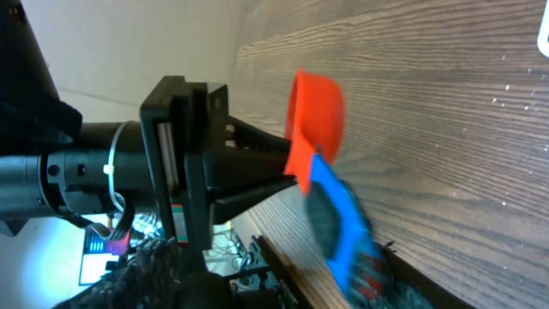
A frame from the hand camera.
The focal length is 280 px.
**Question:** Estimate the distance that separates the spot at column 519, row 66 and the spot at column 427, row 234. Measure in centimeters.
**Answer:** Around 13.9 centimetres.

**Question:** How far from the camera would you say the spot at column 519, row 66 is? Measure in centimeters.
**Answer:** Around 18.8 centimetres.

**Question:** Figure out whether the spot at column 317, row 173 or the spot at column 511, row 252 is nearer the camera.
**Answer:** The spot at column 317, row 173.

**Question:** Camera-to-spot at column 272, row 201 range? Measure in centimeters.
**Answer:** Around 48.3 centimetres.

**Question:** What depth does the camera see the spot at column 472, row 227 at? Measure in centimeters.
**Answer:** Around 20.1 centimetres.

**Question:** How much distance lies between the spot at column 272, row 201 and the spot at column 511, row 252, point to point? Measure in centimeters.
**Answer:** Around 34.1 centimetres.

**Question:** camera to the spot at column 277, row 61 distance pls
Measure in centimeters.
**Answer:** Around 54.2 centimetres.

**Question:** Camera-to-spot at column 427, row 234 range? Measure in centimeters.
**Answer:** Around 23.0 centimetres.

